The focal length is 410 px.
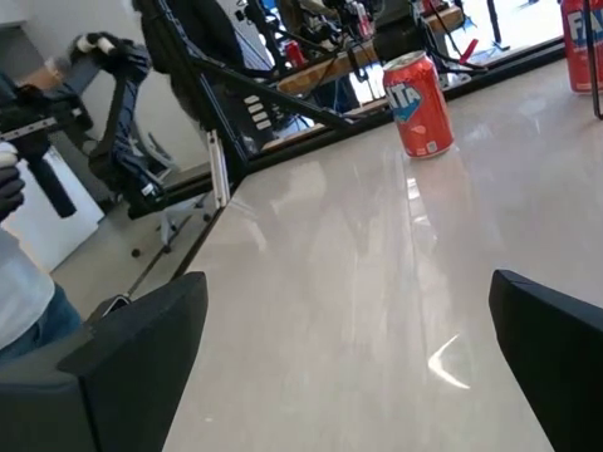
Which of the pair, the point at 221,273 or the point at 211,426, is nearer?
the point at 211,426

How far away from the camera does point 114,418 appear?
2.69 inches

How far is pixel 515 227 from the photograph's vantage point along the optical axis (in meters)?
0.357

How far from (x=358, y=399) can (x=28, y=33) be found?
477.3 centimetres

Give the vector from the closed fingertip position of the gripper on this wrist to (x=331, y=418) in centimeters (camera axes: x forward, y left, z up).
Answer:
(17.1, -0.5, -11.4)

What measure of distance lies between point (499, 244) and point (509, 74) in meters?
0.452

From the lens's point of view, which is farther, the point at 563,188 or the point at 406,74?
the point at 406,74

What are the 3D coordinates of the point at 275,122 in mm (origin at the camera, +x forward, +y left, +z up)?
(849, 52, 215)

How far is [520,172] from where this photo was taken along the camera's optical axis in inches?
16.79

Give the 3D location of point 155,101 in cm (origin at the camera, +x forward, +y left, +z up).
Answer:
(375.4, 132.4, 113.6)

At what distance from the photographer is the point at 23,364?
63mm

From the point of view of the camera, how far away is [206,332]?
43.4cm

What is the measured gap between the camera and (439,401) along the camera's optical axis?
0.254 m

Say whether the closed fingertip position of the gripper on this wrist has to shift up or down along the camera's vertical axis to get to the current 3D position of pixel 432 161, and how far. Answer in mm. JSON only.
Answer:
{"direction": "up", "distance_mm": 105}

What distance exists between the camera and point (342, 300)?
380 mm

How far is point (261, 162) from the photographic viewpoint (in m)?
0.814

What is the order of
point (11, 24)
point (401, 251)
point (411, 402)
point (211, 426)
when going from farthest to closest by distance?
point (11, 24)
point (401, 251)
point (211, 426)
point (411, 402)

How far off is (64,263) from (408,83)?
3.799 m

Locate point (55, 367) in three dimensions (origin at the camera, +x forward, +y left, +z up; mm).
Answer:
(62, 37, -21)

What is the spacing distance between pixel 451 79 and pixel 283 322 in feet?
1.796

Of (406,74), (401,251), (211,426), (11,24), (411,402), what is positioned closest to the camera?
(411,402)

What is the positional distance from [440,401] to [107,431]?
0.235 m

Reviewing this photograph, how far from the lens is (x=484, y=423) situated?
230mm

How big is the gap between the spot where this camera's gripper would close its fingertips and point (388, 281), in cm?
27.2

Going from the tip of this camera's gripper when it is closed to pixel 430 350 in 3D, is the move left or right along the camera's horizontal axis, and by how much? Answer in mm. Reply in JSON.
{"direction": "right", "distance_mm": 77}

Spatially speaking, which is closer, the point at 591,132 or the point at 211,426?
the point at 211,426

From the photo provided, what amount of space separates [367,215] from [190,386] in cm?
26.8
